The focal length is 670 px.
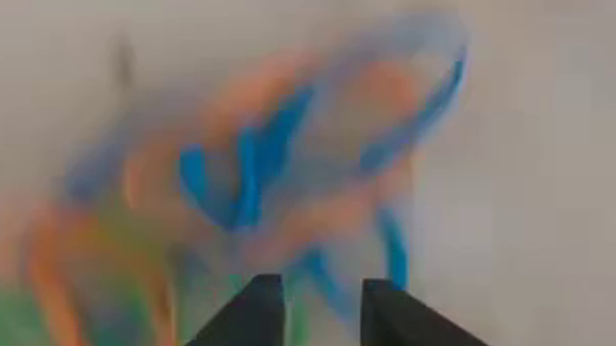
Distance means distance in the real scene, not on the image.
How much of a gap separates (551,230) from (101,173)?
0.121m

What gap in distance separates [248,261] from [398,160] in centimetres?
4.6

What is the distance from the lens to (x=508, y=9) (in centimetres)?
17.1

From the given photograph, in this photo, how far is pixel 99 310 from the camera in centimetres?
16.4

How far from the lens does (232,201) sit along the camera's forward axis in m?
0.167

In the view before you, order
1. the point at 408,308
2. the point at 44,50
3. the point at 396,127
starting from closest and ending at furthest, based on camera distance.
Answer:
the point at 408,308, the point at 44,50, the point at 396,127

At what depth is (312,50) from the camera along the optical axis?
0.536ft

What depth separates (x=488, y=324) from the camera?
18.8 cm

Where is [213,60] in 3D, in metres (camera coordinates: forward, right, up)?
(0.159, -0.023, 0.027)

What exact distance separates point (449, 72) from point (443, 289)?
0.058 meters

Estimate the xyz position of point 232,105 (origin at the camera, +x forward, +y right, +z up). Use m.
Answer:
(0.162, -0.019, 0.016)

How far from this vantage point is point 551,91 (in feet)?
0.583

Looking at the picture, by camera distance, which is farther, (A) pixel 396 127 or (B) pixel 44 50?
(A) pixel 396 127

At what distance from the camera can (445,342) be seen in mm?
80

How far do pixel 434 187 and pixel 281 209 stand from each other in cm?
4.1

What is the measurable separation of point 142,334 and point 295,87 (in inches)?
2.92

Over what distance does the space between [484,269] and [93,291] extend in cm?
10.4

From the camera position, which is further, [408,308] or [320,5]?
[320,5]

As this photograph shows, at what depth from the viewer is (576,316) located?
19.2cm

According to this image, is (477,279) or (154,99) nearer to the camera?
(154,99)

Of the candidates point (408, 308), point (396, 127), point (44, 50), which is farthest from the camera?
point (396, 127)

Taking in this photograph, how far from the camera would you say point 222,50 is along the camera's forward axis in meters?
0.159

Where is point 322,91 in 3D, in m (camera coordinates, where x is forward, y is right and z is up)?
(0.166, 0.003, 0.020)
